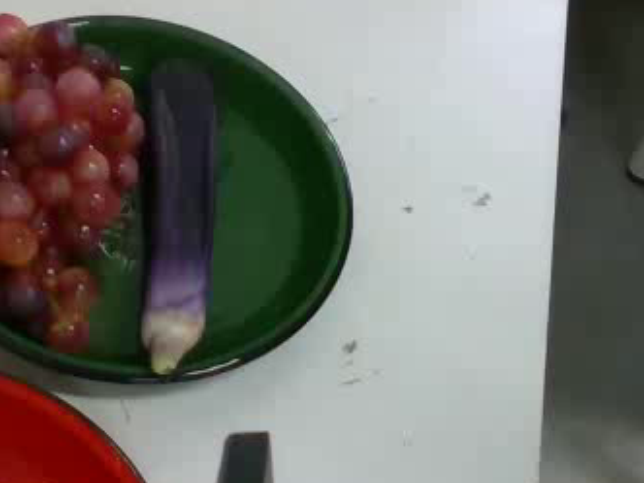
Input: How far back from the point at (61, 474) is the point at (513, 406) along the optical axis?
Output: 0.096 m behind.
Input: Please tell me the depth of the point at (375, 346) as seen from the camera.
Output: Roughly 0.606 m.
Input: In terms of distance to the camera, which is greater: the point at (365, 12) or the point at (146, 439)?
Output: The point at (365, 12) is further away.
